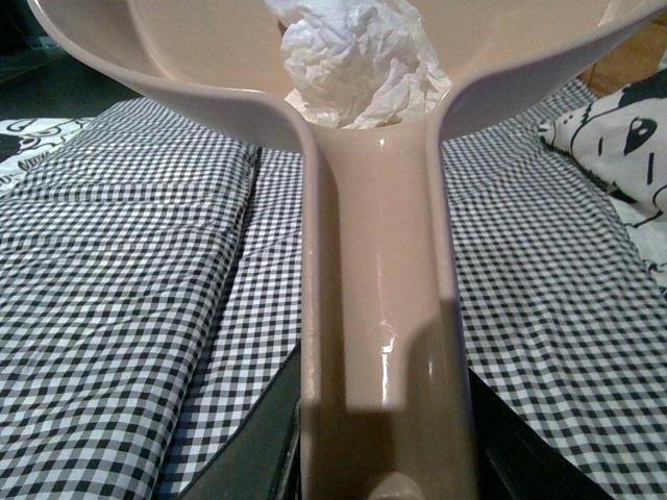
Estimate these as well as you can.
Q1. How far is the point at (17, 242) from where the picture was taken (centimetres)?
A1. 70.5

Q2. The point at (137, 370) closer than the pale dustpan at (380, 261)?
A2. no

Q3. The point at (306, 467) is how far from the camera (centimetres)?
A3. 6.7

Q4. I want to know how far the point at (306, 467) is from the point at (413, 272). Use centimetres.
A4. 4.2

Q5. Tell me how far into the scene the point at (413, 272) sits, measured from the camera. Use centimetres.
A5. 8.6

Q6. How far is the point at (30, 340) located from the pale dustpan at (380, 261) (centimetres)?
A6. 59.6

